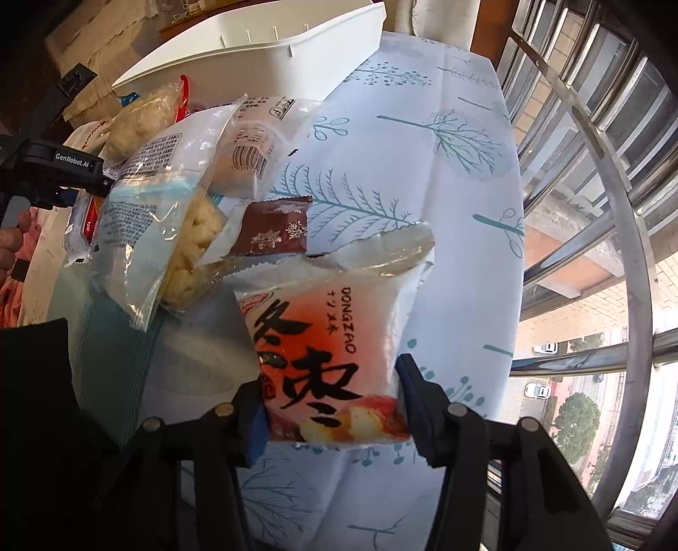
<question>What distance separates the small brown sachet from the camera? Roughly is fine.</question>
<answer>~128 millimetres.</answer>
